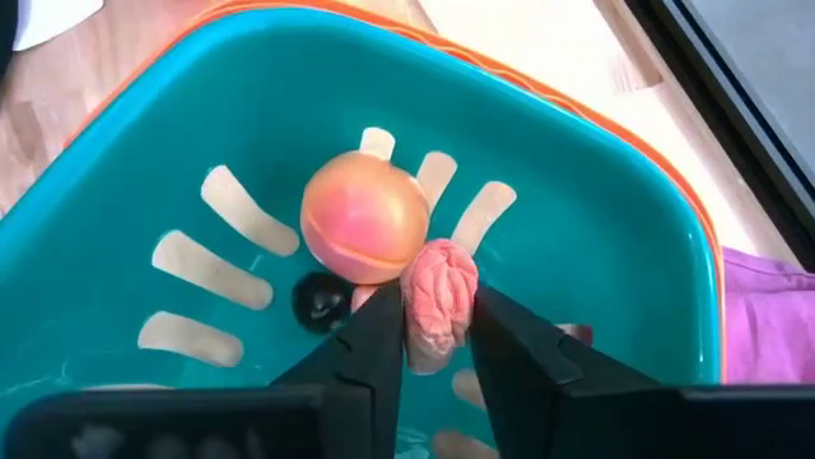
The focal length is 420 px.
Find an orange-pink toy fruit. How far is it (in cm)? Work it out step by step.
Location: (363, 211)
Edges: (326, 266), (399, 168)
Size in the image = √((399 − 326)² + (266 − 168)²) = 122 px
Physical size ≈ 4.8 cm
Distance = focal length × physical size ÷ size in the image = 420 × 4.8 ÷ 122 = 16.5 cm
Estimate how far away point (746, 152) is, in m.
0.243
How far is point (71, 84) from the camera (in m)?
0.199
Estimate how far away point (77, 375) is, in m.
0.119
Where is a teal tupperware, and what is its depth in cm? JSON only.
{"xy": [259, 100], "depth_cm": 14.6}
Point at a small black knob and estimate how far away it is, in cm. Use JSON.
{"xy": [324, 291], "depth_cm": 17.0}
